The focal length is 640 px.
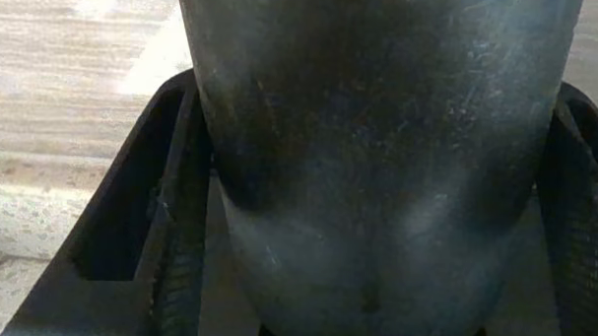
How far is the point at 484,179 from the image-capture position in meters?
0.076

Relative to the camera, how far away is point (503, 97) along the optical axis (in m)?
0.068

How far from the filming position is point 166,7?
198mm

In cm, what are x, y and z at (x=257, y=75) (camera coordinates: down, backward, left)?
(-1.0, -6.8, 0.4)

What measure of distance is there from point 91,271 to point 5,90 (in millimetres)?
181

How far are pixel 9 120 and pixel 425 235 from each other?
20.4 cm

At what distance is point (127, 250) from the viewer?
0.254ft

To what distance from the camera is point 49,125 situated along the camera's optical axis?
0.238m

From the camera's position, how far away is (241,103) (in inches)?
2.85

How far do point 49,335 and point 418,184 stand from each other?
0.041m

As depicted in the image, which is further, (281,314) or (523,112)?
(281,314)

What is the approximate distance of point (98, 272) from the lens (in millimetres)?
73

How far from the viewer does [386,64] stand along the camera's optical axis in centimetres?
6.2

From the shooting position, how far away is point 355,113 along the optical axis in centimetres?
6.7

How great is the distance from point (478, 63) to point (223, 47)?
2.7cm

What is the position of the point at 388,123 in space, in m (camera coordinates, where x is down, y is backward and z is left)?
(-0.005, -0.067, -0.009)

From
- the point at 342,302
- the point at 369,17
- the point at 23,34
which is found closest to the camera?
the point at 369,17

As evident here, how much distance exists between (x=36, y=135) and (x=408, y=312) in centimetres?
19.3

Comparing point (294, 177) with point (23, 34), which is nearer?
point (294, 177)

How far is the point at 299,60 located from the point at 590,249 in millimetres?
43

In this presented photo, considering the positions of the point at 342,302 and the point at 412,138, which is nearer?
the point at 412,138

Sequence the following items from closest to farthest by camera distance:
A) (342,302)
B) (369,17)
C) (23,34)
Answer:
(369,17)
(342,302)
(23,34)

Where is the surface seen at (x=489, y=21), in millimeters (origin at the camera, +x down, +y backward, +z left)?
(-14, -60, -18)
